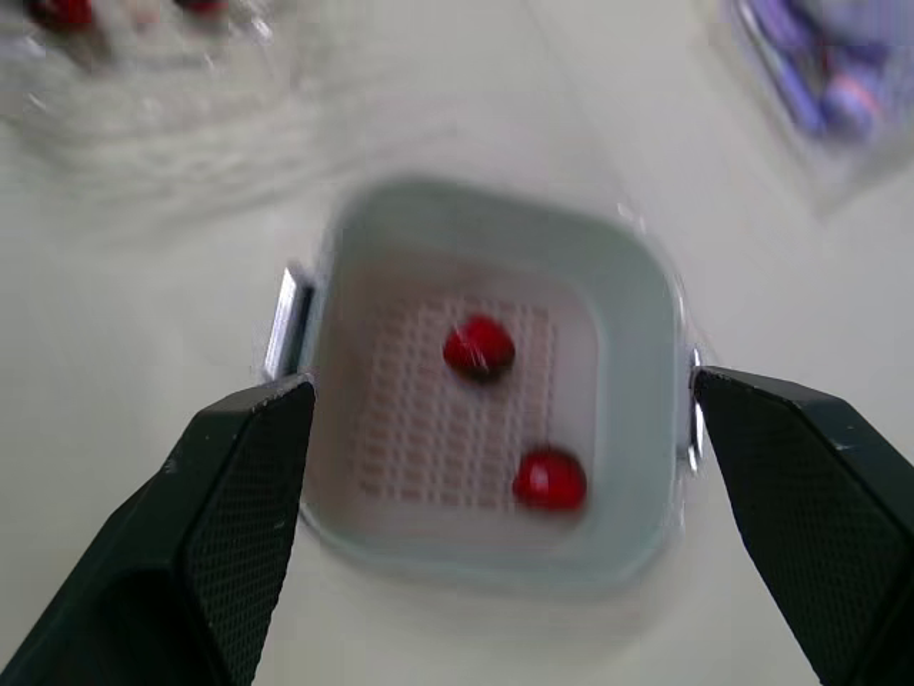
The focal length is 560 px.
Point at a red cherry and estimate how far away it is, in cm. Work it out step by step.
Pixel: (550, 482)
Edge pixels: (514, 479), (586, 479)
Size in pixels = 586 - 514 = 72 px
Physical size ~ 3.2 cm
Depth = focal length * physical size / size in pixels = 560 * 3.2 / 72 = 24.9 cm
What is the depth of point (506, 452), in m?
0.262
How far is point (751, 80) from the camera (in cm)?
37.3
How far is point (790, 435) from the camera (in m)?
0.073
